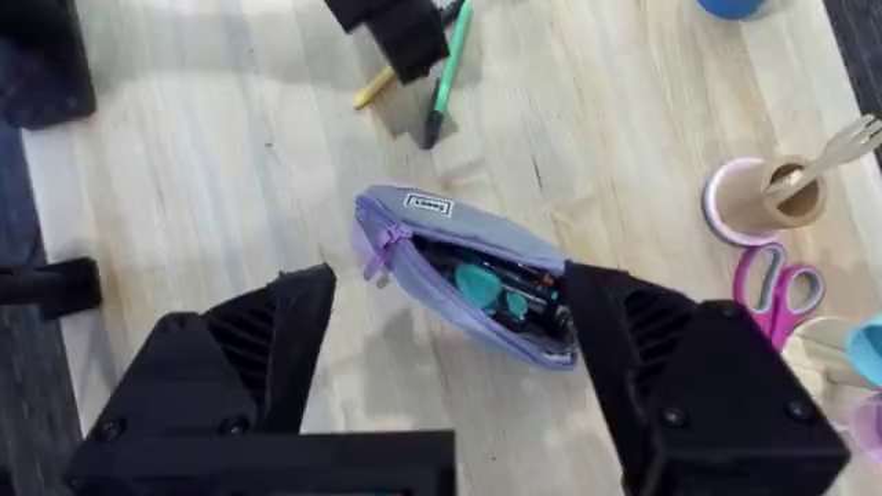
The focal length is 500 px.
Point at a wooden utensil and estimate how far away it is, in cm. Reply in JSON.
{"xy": [856, 139], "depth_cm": 37.6}
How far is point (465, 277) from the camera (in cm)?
42.3
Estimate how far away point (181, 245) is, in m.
0.457
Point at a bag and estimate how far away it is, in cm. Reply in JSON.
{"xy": [463, 259], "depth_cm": 42.0}
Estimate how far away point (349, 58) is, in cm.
47.5
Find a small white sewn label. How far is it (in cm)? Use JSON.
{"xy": [438, 205], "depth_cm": 39.6}
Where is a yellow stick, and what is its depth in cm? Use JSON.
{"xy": [368, 91], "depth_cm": 46.5}
